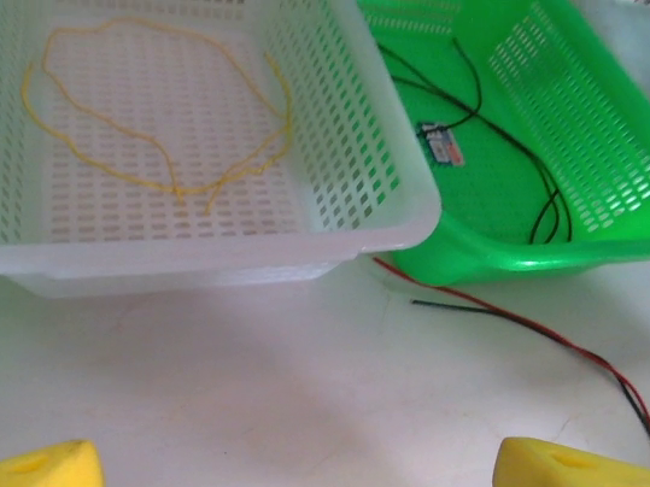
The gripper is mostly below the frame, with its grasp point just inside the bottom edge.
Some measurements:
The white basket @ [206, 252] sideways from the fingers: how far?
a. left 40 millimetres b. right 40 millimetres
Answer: a
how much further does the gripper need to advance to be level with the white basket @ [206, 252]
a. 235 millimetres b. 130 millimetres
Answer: b
